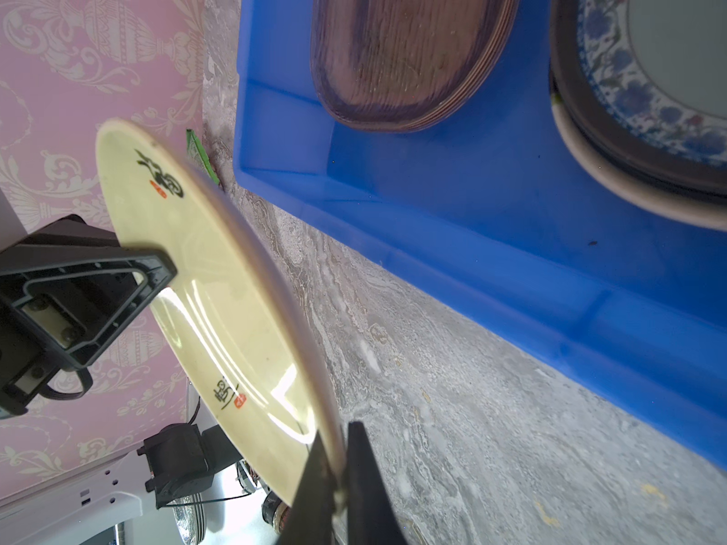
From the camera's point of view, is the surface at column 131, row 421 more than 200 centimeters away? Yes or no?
no
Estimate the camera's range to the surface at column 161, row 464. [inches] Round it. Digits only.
16
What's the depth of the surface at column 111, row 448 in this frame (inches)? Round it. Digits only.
26
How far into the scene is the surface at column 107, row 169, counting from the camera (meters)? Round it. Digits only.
0.12
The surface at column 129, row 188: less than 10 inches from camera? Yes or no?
yes
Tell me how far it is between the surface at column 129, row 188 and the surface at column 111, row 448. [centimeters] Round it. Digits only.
83
